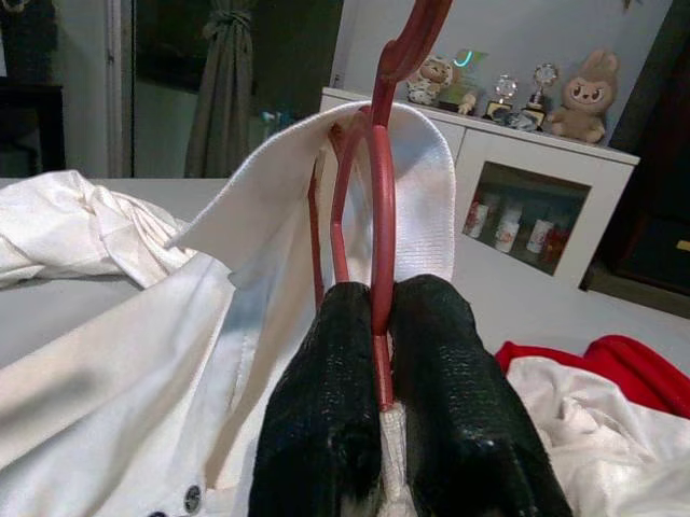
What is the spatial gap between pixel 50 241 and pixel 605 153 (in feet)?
3.482

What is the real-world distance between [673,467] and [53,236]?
0.504m

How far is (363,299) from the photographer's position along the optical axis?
0.088 meters

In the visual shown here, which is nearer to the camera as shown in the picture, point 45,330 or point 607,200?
point 45,330

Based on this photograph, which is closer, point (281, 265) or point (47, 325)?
point (281, 265)

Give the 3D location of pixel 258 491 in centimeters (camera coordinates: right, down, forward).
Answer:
(-1.1, 3.1, 5.7)

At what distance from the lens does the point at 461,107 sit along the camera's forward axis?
4.172 feet

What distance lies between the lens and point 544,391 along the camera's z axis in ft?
1.032

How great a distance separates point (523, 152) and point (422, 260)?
3.382ft

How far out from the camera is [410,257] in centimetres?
11.4

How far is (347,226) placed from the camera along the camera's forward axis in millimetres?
133

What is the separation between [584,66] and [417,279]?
1399mm

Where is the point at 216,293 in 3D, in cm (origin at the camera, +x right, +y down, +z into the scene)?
(-7.0, 2.2, 23.7)

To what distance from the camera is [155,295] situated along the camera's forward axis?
24.9 centimetres

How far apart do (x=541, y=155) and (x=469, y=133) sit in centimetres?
17.6

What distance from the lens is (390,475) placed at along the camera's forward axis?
68 millimetres

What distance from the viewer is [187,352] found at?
22.4 centimetres

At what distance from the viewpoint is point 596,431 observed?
28.3 centimetres

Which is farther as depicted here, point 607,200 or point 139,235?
point 607,200

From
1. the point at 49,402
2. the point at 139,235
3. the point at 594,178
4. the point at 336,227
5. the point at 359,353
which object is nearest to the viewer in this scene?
the point at 359,353

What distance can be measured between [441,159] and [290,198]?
59mm

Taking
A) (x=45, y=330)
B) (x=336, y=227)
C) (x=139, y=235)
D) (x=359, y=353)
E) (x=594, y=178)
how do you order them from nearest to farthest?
(x=359, y=353) → (x=336, y=227) → (x=45, y=330) → (x=139, y=235) → (x=594, y=178)

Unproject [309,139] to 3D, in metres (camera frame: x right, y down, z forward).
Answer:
(-0.011, -0.035, 0.133)
